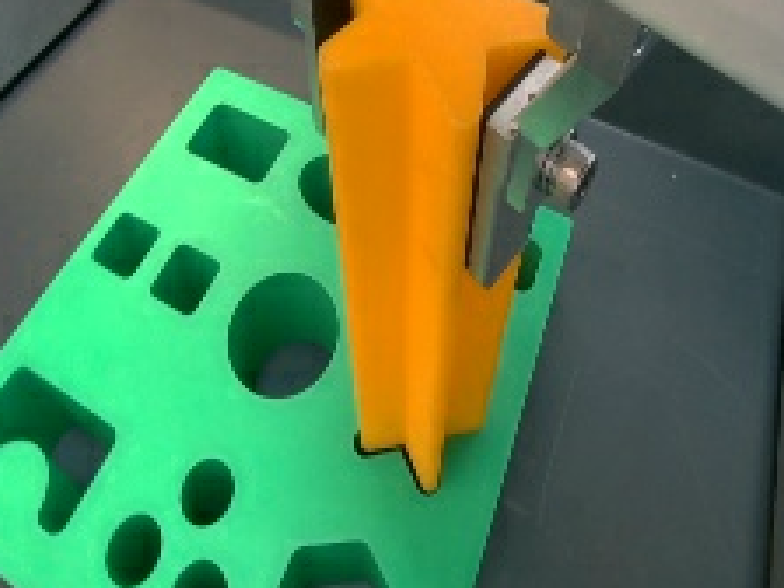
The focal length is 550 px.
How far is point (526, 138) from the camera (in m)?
0.10
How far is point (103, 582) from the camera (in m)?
0.21
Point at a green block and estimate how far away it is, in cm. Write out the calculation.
Position in the image: (180, 393)
Endpoints: (24, 319), (489, 524)
Span in the image = √((489 − 24)² + (524 − 319)²) = 508 px
Physical span ≈ 23.2 cm
Distance from the camera = focal length × physical span / span in the image = 550 × 23.2 / 508 = 25.1 cm
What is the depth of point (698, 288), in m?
0.33
